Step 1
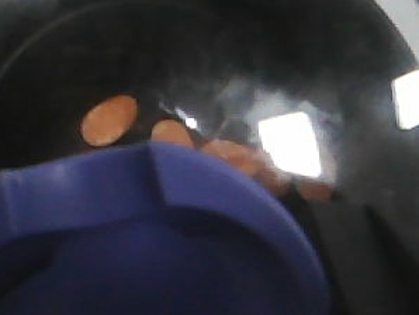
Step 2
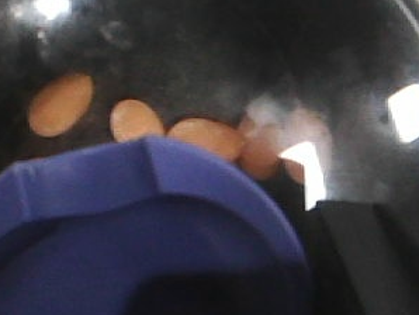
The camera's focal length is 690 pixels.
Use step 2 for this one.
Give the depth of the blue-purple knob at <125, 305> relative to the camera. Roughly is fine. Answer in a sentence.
The depth is 9 cm.
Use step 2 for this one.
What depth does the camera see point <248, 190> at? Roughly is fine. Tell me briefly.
About 9 cm from the camera.
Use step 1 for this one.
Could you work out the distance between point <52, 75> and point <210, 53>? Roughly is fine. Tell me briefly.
Just about 6 cm.
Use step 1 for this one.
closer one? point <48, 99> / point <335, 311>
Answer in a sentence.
Point <335, 311> is closer.
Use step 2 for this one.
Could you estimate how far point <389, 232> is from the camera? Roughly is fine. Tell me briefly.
Close to 10 cm.
